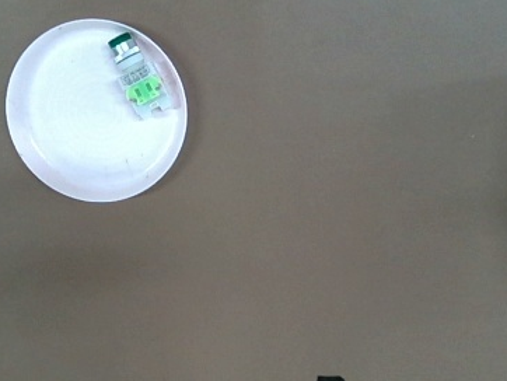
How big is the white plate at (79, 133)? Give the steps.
Actual span ≈ 18.4 cm
Opposite edges: (96, 20), (96, 201)
Span in the image = 201 − 20 = 181 px
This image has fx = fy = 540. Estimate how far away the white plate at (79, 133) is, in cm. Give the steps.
Depth = focal length × actual span / span in the image = 540 × 18.4 / 181 = 54.9 cm
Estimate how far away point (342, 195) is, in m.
0.573
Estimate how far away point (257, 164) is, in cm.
57.0
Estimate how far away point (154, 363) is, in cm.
63.0
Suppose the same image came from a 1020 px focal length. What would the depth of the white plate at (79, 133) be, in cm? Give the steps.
Depth = focal length × actual span / span in the image = 1020 × 18.4 / 181 = 103.7 cm
